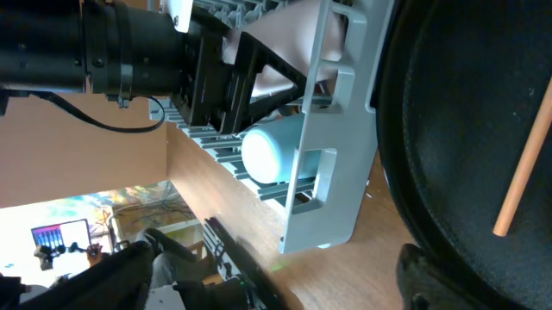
As seen in the photo, which lies farther from the camera: pixel (189, 284) or pixel (358, 156)? Pixel (189, 284).
Need the closer of pixel (263, 276) and pixel (171, 90) to the camera. Pixel (171, 90).
Report the depth value at pixel (492, 102). Give it in centimeters. 20.3 cm.
At what distance from the camera does pixel (53, 52) appear in centimeters? 15.0 cm.
What distance separates pixel (523, 194) from the camera in centimeters? 19.4 cm.
